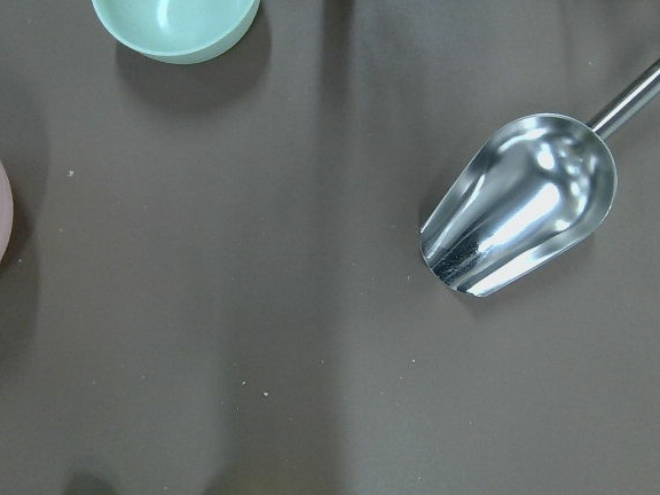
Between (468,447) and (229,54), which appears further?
(229,54)

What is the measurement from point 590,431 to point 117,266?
0.39 meters

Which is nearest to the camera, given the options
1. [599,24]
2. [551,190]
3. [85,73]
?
[551,190]

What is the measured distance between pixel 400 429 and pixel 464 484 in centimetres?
6.1

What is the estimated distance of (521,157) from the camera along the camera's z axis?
39.0cm

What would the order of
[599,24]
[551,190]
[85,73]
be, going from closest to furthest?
[551,190]
[599,24]
[85,73]

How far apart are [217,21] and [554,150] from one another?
28.9 cm

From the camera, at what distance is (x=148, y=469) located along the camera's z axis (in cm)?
41.7

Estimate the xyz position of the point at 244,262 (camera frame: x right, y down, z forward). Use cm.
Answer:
(-6.9, 1.2, 42.7)

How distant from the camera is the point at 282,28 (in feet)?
1.46

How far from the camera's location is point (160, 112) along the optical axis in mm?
447

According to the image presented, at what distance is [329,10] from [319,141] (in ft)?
0.37

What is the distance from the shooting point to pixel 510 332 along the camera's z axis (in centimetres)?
40.4

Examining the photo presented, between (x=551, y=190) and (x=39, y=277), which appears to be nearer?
(x=551, y=190)

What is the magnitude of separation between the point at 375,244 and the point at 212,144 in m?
0.16

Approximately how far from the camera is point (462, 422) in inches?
15.76

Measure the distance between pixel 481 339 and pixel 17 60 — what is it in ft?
1.51

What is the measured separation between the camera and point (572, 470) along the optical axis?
15.36 inches

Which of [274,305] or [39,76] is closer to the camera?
[274,305]

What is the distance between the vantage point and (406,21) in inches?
17.17

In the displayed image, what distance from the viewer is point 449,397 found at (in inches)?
15.87

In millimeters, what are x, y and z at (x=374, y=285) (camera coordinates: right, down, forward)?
(35, 30, 417)

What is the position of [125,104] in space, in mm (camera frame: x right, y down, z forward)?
(-174, -122, 450)
